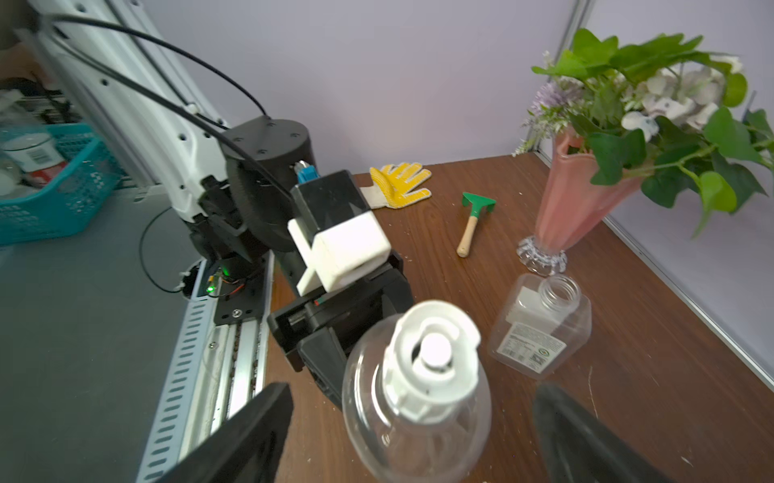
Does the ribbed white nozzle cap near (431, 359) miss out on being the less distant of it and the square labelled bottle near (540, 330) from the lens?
no
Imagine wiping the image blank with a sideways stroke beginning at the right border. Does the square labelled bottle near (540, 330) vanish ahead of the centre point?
yes
